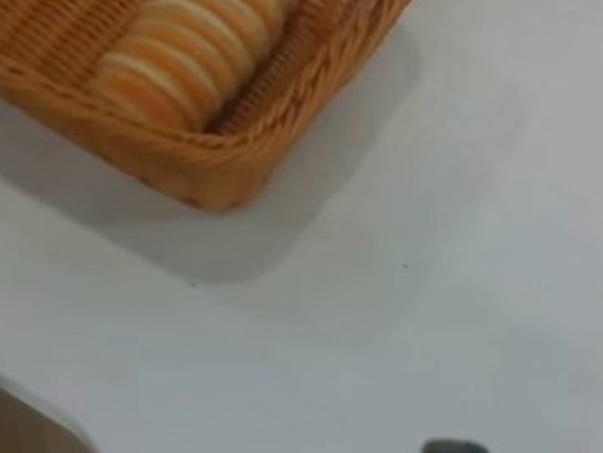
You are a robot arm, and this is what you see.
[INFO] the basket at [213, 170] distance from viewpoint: 40.6 centimetres
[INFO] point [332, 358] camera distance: 46.1 centimetres
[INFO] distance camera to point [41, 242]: 47.7 centimetres
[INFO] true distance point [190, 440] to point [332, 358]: 7.5 centimetres
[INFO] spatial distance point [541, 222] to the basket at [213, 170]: 18.8 centimetres
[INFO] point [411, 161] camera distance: 52.5 centimetres
